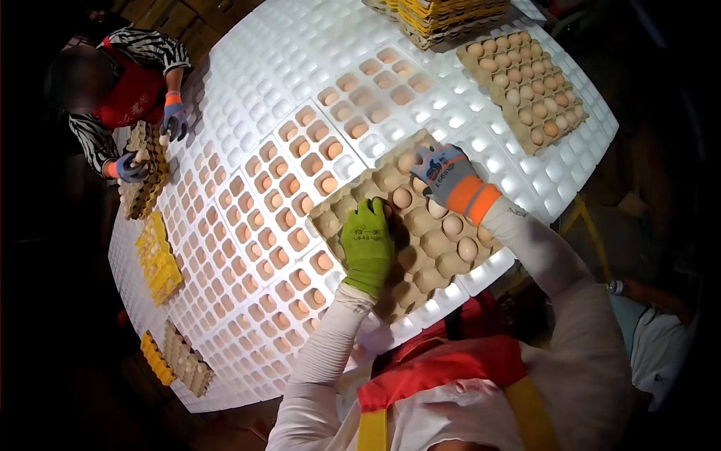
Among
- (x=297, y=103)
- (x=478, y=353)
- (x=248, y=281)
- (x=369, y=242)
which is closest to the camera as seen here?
(x=478, y=353)

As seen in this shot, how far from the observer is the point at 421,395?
19.9 cm

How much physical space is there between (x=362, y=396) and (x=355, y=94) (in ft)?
1.89

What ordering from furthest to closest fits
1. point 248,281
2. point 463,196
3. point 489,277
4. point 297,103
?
point 248,281 → point 297,103 → point 489,277 → point 463,196

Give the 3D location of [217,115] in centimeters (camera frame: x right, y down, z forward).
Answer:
(-45.1, -32.1, 56.5)

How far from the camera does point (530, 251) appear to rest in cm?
26.0

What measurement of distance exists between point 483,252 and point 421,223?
13.7cm

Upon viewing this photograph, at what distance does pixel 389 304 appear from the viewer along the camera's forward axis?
1.430ft

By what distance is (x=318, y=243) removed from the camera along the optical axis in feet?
1.63

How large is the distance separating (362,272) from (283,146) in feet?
1.18

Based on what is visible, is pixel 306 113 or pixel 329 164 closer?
pixel 329 164

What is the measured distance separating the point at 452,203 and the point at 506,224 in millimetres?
86

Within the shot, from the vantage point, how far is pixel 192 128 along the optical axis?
0.59 meters

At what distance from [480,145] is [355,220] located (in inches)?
14.18

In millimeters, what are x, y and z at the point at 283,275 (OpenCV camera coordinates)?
(-185, 135, 512)

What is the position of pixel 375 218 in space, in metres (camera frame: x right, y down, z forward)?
(0.020, 0.000, 0.349)

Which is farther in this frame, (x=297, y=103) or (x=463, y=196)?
(x=297, y=103)

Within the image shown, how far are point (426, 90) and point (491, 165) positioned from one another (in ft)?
0.77

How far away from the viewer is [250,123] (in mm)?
536

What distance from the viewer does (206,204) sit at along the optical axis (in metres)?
0.57

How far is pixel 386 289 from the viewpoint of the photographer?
1.400ft

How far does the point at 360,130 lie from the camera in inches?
19.58

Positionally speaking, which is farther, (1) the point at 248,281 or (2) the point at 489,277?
(1) the point at 248,281
